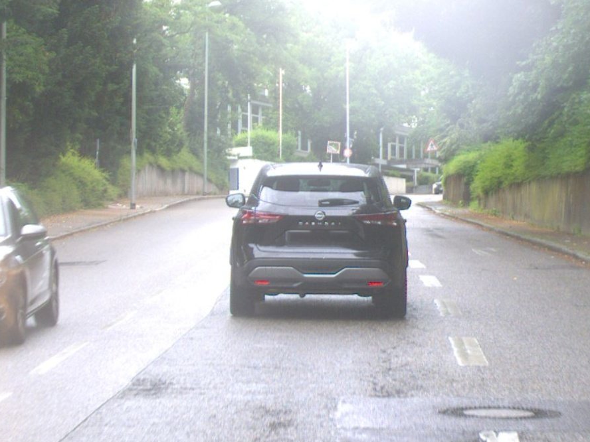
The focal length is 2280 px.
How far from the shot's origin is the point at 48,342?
20074 millimetres

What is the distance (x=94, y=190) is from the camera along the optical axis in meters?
77.1

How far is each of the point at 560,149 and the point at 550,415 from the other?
44.0 metres

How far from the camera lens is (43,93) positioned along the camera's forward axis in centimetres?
6255

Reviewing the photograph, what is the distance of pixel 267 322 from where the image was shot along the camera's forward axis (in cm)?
2250

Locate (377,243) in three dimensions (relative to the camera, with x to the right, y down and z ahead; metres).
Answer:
(0.81, 0.22, 22.41)

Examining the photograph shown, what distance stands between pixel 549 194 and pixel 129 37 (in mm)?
17439

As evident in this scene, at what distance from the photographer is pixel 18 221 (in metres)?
20.1

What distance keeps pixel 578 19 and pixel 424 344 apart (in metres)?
34.7

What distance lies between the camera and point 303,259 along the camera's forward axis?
22366 mm

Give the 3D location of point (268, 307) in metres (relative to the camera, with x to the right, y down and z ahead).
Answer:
(-0.26, 0.85, 22.36)

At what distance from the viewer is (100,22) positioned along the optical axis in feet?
223

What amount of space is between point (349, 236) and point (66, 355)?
4.73 m

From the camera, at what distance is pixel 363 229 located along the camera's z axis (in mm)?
22395

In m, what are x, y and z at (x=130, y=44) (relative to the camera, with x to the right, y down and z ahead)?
(-5.05, -5.39, 69.87)

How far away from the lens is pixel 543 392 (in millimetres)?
15720
